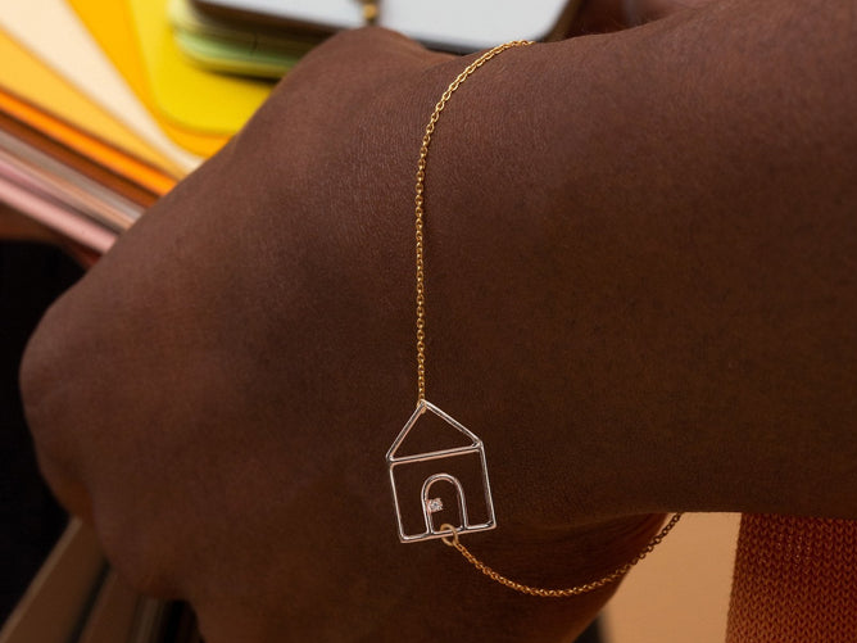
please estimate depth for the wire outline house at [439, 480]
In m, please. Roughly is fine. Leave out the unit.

0.23

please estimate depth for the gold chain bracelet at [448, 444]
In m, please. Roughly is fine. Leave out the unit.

0.22

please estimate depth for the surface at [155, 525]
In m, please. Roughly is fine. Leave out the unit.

0.26

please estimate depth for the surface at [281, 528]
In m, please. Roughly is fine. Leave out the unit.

0.25

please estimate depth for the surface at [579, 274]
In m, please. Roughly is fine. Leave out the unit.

0.21

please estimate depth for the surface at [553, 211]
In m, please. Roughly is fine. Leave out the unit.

0.21

